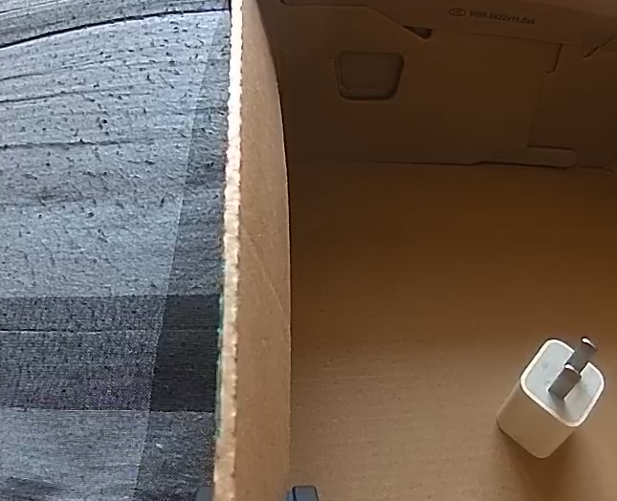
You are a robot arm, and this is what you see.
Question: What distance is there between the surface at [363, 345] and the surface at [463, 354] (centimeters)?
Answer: 4.0 centimeters

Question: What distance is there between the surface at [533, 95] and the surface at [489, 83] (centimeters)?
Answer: 2.5 centimeters

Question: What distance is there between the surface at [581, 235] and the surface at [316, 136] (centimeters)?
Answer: 13.6 centimeters

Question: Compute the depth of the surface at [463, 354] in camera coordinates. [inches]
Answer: 8.7 inches

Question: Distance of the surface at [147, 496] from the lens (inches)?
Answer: 7.1 inches

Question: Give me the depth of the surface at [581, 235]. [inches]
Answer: 10.5 inches

